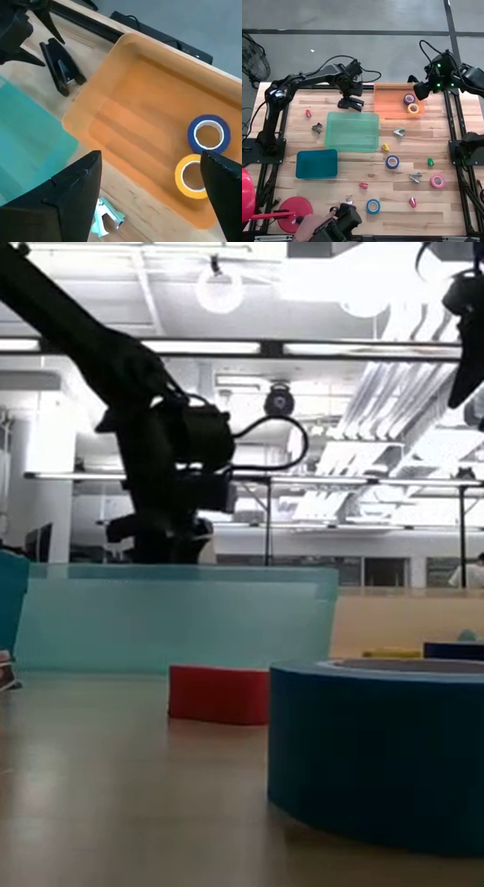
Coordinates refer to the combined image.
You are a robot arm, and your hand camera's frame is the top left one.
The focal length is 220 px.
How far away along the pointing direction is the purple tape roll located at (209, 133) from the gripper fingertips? Around 219 mm
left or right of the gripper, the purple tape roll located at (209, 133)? Right
